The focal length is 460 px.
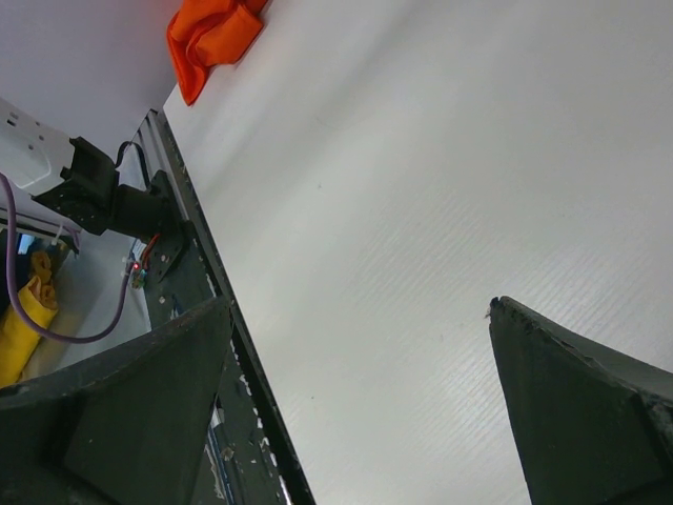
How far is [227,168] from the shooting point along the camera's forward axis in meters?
0.562

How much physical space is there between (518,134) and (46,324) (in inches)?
34.54

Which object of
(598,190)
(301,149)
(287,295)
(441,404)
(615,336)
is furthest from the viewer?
(301,149)

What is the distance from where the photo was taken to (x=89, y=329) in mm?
723

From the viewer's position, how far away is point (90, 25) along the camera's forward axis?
2.395 ft

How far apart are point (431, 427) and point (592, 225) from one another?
0.148m

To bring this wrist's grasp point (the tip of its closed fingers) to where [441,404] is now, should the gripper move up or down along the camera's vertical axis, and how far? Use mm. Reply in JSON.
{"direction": "down", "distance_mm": 74}

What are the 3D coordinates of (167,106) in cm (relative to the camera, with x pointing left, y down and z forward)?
(28.5, -24.8, 79.0)

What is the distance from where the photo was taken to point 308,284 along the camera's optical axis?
391 mm

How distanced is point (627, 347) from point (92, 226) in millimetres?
565

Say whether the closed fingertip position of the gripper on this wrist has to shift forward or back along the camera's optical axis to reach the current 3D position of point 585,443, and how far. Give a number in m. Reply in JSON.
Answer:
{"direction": "back", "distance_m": 0.066}

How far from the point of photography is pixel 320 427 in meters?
0.334

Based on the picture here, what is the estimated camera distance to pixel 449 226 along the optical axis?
0.304 metres

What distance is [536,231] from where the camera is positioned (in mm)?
259

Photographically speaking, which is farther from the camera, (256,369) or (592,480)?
(256,369)

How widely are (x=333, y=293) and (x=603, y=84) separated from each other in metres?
0.232

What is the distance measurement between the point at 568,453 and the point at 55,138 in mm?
571

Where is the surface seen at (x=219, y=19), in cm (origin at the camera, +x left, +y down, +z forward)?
(15.9, -31.9, 63.0)

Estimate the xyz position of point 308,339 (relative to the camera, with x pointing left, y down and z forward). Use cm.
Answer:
(2.2, 7.0, 37.1)

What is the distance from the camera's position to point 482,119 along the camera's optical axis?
31.1 cm

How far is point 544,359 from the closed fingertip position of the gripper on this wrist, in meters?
0.063

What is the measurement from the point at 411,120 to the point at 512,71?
85 millimetres

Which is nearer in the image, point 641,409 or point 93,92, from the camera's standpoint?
point 641,409

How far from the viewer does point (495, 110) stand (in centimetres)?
30.5

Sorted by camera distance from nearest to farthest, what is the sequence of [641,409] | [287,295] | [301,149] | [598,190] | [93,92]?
[641,409] < [598,190] < [287,295] < [301,149] < [93,92]

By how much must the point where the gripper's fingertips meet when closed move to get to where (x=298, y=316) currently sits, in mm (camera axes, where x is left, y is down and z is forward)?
(39, 36, 238)

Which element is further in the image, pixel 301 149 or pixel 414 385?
pixel 301 149
